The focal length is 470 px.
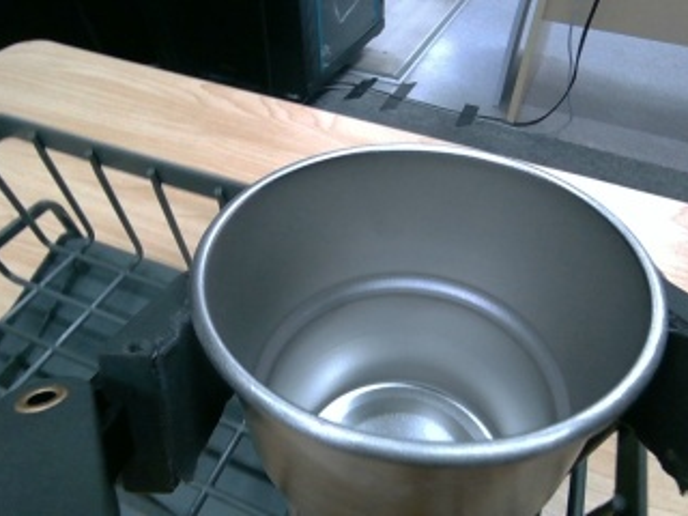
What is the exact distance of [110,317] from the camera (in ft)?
0.641

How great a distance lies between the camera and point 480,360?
0.116 m

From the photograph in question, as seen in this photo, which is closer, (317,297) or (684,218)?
(317,297)

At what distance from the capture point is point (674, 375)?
68 mm

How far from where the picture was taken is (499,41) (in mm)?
1908

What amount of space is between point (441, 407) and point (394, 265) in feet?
0.131

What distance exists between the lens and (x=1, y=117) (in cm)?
18.1

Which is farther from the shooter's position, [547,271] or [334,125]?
[334,125]

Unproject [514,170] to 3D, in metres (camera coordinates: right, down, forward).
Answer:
(0.035, -0.018, 0.093)

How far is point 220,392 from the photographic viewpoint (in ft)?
0.274

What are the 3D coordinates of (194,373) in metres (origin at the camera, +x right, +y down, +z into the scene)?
(-0.023, 0.018, 0.075)

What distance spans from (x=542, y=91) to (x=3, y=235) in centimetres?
177.9

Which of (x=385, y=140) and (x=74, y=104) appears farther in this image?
(x=74, y=104)

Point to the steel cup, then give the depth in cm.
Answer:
[424, 323], 12.2 cm

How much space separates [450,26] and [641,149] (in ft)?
3.325

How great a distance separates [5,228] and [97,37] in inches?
50.85

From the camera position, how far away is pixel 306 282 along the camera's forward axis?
0.107 m

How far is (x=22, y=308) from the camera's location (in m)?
0.193
